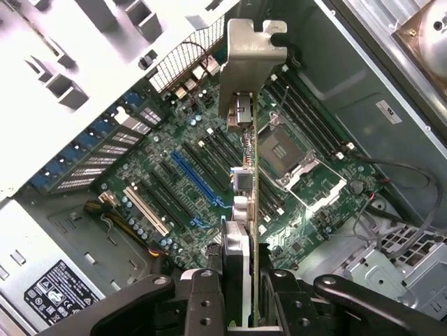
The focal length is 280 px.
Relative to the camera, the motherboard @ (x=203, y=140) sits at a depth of 388mm.
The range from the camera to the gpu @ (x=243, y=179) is 143mm.
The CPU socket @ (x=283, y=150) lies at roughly 396mm from the camera.
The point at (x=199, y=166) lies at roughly 391mm from the camera.
